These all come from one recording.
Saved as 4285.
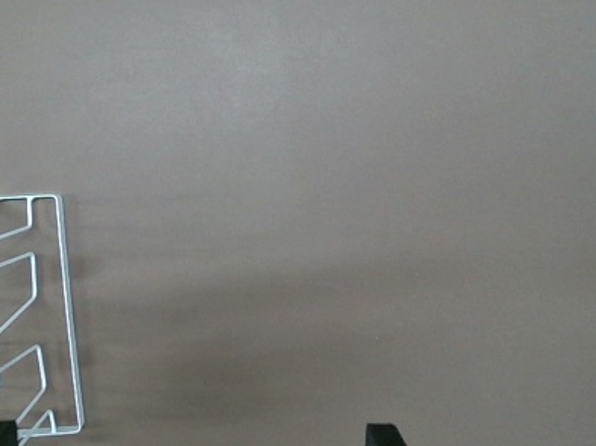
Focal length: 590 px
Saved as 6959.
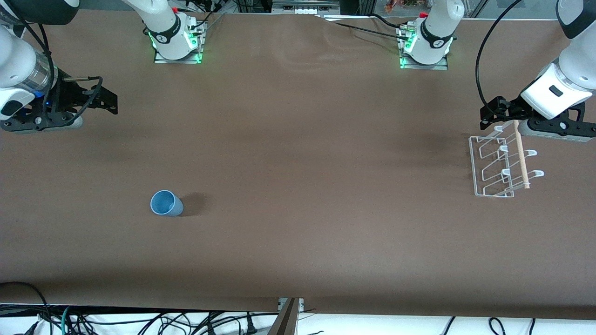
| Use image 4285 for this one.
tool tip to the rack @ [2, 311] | 42.6 centimeters |
